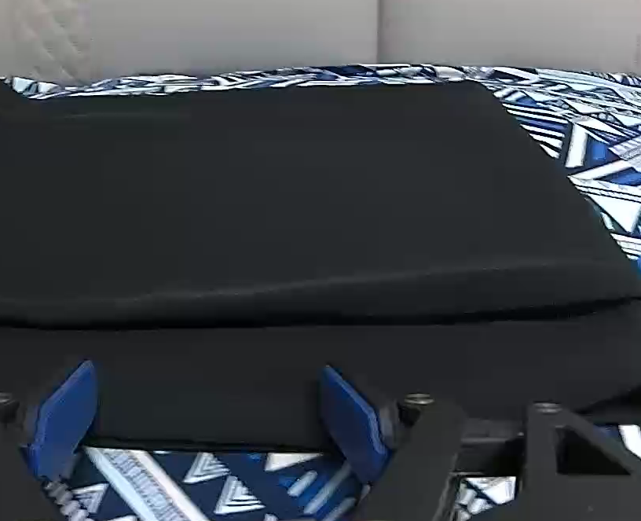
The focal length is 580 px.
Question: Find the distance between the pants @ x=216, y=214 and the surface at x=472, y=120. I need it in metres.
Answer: 0.156 metres

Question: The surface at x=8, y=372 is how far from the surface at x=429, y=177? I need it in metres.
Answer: 0.182 metres

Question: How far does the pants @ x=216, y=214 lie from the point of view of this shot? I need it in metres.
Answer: 0.226 metres

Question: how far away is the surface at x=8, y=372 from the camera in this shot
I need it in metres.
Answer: 0.161 metres

